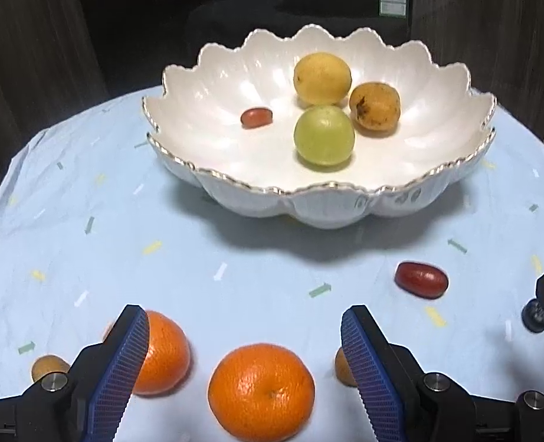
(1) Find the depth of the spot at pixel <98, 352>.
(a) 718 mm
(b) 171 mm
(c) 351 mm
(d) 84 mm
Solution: d
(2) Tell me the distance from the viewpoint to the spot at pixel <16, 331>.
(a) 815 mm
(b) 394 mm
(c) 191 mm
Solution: c
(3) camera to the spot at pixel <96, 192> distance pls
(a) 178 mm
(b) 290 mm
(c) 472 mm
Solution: b
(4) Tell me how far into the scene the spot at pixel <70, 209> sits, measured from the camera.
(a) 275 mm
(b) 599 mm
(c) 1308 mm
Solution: a
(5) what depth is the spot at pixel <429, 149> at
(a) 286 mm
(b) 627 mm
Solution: a
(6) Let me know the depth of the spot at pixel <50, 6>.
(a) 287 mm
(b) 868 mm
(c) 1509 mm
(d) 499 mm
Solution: d
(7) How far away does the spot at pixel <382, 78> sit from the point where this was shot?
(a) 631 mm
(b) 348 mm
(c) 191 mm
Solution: b
